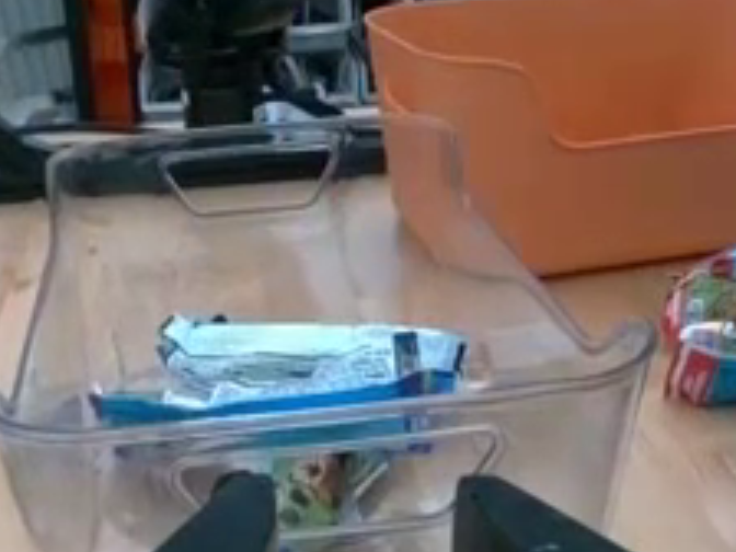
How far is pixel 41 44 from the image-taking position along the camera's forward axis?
2568mm

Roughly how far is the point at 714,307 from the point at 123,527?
30.5cm

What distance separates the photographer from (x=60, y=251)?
0.376 metres

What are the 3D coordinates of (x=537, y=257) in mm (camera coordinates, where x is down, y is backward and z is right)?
(-8, -545, 83)

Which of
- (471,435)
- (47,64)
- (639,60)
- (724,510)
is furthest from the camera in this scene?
(47,64)

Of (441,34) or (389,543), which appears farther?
(441,34)

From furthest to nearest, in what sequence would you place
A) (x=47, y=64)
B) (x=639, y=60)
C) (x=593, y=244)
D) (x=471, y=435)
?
(x=47, y=64) > (x=639, y=60) > (x=593, y=244) > (x=471, y=435)

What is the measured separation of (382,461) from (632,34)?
50.4 cm

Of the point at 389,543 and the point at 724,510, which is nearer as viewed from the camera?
the point at 389,543

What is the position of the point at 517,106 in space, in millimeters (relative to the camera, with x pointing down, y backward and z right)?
(-76, -500, 67)

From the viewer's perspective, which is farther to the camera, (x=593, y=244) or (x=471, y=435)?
(x=593, y=244)

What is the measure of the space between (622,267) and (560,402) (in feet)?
1.103

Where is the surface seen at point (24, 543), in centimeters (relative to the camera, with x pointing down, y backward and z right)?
(9.5, -36.8, -12.2)

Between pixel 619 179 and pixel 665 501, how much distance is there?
19.0 cm

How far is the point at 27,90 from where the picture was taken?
8.713 feet

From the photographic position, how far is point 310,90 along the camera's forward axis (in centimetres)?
75.6

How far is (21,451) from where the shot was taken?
236 millimetres

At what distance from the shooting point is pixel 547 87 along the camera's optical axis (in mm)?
676

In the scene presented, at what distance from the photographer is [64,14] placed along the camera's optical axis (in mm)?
2479

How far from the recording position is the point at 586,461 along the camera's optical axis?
0.847 ft

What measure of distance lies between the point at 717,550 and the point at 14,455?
0.237 metres

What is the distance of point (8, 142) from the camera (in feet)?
2.326
